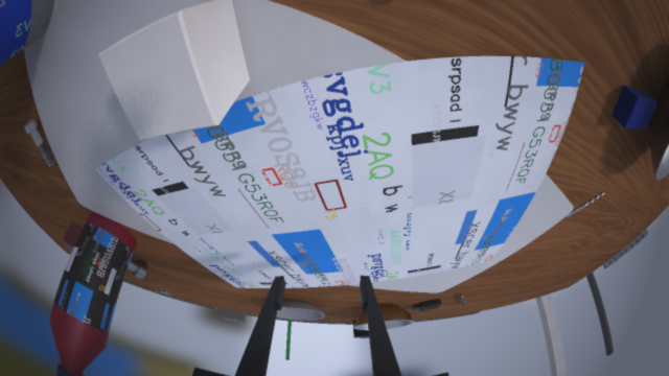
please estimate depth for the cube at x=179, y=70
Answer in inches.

2 in

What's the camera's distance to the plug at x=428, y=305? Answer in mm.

313 mm

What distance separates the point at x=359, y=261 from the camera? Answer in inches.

8 in

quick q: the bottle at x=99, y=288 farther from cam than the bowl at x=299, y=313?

no

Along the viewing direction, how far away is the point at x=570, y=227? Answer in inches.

7 in

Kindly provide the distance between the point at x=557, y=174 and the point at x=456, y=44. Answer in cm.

13 cm

